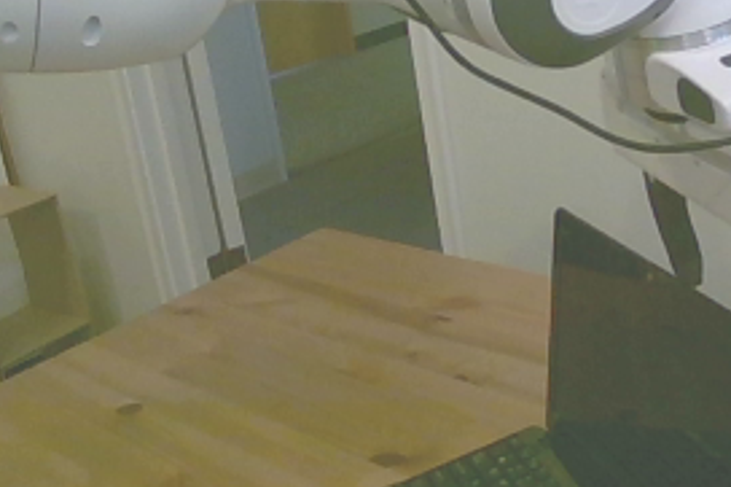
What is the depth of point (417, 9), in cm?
62.9
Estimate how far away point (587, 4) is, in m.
0.538
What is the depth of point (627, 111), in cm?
71.5
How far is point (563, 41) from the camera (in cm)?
54.1
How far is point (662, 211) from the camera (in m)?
0.737
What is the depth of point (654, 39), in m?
0.603
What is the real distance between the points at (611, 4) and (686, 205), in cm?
23.6
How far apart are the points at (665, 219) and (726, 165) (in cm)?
12.9
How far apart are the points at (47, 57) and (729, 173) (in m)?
0.373
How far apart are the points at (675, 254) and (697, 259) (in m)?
0.019
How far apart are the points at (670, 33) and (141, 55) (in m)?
0.290
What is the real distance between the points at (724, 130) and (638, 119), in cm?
12.9
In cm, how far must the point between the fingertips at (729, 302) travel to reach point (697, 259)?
4.2
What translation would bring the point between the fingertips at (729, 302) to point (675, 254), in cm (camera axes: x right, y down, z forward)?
-3.2, -3.0, 2.3
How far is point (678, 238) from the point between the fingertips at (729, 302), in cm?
5.5
